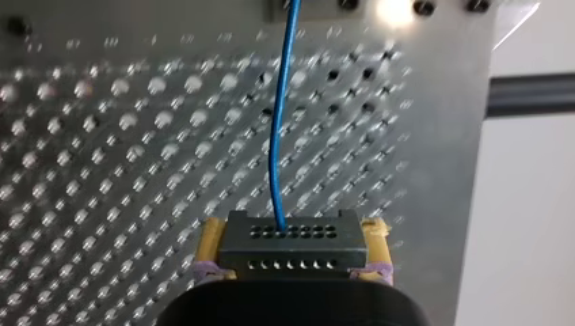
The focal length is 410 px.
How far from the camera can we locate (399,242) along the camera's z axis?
0.919 feet

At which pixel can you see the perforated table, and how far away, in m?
[102, 177], 0.246 m

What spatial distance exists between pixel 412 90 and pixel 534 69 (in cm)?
11.3

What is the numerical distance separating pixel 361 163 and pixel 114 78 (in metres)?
0.151

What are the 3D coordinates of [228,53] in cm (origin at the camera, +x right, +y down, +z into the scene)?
(-3.3, -6.6, 22.4)

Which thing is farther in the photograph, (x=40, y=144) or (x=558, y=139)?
(x=558, y=139)

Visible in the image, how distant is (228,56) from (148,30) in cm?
4.3

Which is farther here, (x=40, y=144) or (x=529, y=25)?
(x=529, y=25)

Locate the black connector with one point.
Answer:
[292,257]

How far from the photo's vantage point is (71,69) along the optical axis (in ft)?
0.725

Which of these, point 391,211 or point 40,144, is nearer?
point 40,144

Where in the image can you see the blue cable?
[275, 128]

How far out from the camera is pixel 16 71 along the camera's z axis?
0.718ft

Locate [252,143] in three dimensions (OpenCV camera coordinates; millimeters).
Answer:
(-22, -19, 245)

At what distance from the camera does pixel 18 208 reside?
0.249 meters

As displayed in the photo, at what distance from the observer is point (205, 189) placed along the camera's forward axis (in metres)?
0.254

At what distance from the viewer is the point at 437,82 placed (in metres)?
0.239

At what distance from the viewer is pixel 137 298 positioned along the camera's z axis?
0.282 metres

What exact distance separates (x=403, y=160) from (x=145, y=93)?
0.159 meters

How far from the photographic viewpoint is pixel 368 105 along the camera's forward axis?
24.1 cm
